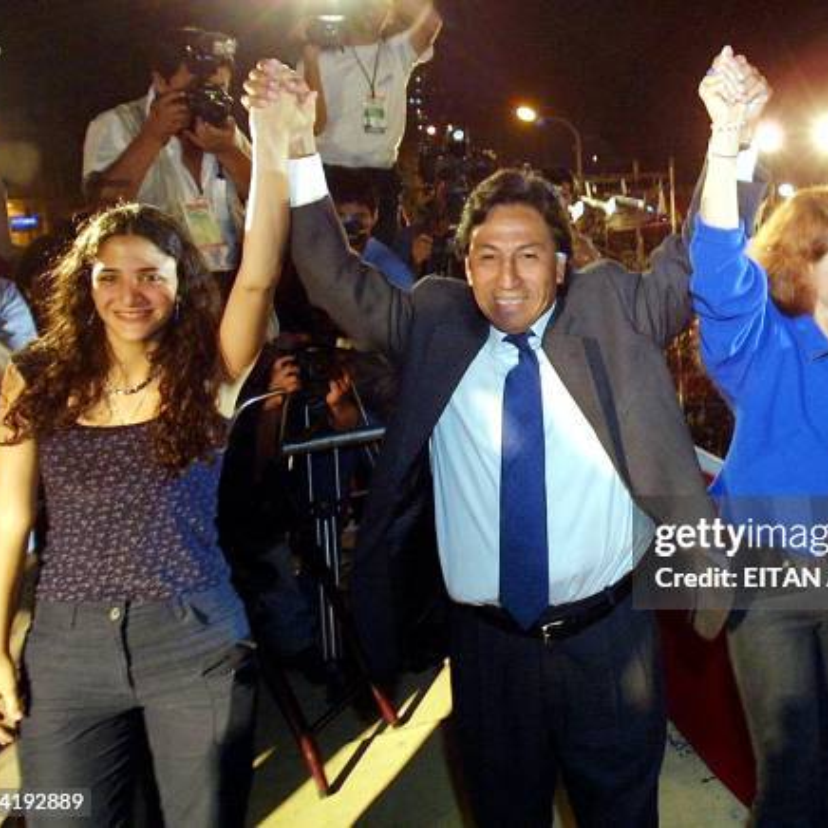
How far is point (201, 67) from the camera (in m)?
3.22
